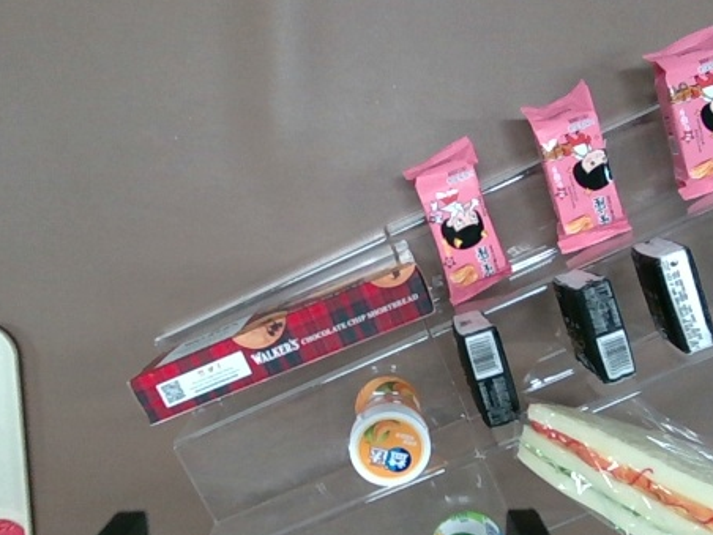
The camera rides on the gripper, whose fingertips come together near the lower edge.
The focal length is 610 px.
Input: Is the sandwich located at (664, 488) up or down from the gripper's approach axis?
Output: down
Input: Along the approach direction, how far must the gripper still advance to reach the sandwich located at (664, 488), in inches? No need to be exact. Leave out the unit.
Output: 8
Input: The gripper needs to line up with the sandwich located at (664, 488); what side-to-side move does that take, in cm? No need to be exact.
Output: right: 18
